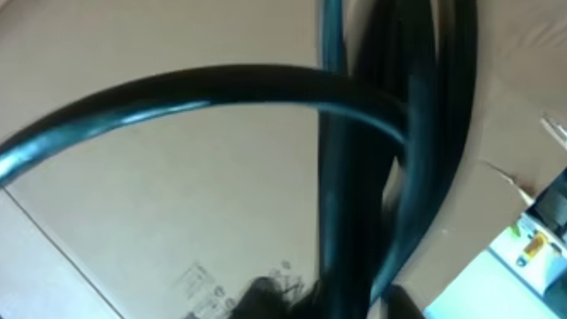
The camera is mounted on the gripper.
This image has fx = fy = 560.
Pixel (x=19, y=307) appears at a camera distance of 95.8 cm.
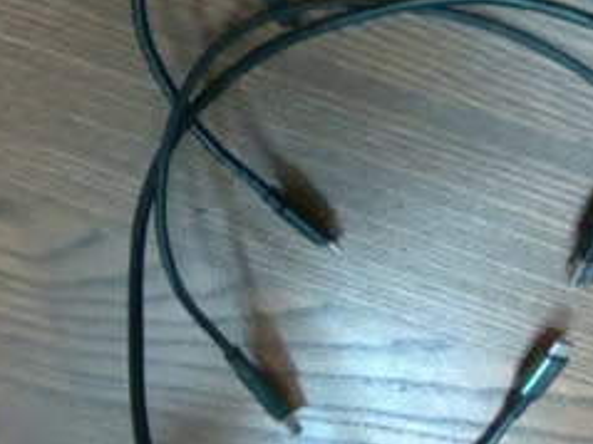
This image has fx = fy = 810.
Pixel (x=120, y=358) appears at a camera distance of 34.9 cm.
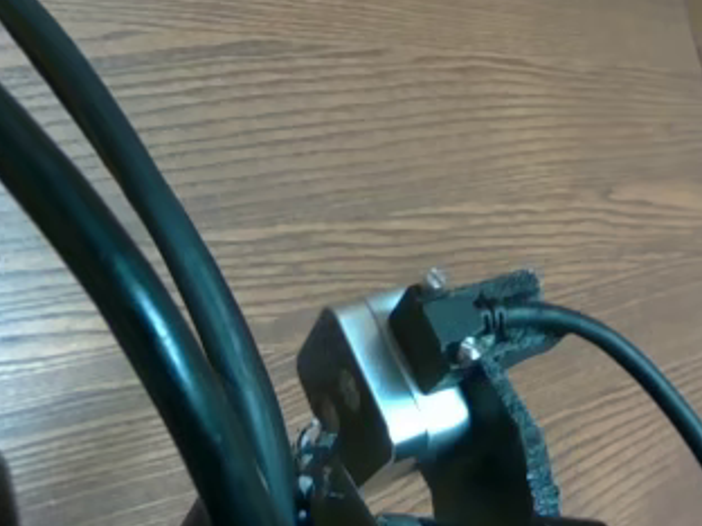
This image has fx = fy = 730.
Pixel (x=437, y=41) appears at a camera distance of 56.6 cm.
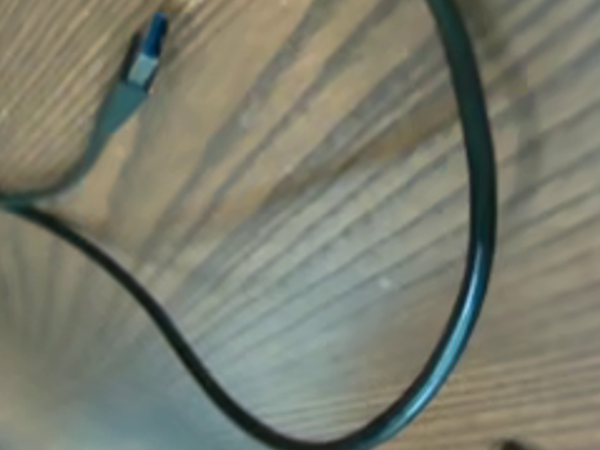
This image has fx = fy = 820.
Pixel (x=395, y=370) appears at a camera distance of 26.3 cm.
